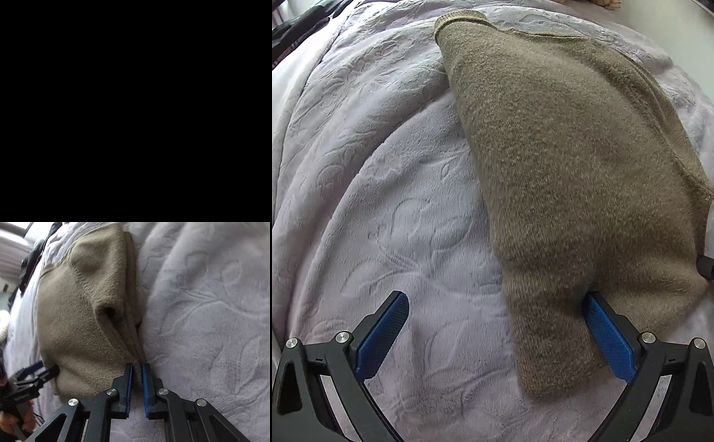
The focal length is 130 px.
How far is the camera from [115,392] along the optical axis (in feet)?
0.256

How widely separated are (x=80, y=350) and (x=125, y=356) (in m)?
0.067

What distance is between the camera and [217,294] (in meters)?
0.084

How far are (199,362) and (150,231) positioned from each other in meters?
0.173

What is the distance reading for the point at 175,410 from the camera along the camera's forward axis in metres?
0.058

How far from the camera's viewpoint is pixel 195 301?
3.75 inches

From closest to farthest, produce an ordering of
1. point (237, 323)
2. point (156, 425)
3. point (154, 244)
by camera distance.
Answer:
point (237, 323) < point (156, 425) < point (154, 244)

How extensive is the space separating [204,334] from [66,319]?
173 mm

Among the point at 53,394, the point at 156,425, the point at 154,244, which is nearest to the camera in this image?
the point at 156,425

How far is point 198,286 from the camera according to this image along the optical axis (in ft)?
0.307

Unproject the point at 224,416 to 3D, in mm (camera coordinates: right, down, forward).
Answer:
(70, 66, 61)

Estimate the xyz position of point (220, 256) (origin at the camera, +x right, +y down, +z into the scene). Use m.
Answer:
(0.076, -0.069, 0.077)

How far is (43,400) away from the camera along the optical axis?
0.246 metres

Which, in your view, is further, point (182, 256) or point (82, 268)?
point (82, 268)

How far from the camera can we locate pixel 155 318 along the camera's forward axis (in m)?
0.119

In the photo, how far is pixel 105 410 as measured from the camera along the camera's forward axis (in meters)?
0.060

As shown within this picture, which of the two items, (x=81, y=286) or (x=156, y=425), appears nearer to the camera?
(x=156, y=425)

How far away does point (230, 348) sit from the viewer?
7.3 centimetres

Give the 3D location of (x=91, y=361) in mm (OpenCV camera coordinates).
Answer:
(-54, 35, 144)

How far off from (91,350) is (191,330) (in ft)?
0.358

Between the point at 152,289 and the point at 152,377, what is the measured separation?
0.086 meters

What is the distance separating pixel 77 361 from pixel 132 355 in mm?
87

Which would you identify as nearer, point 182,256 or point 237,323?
point 237,323
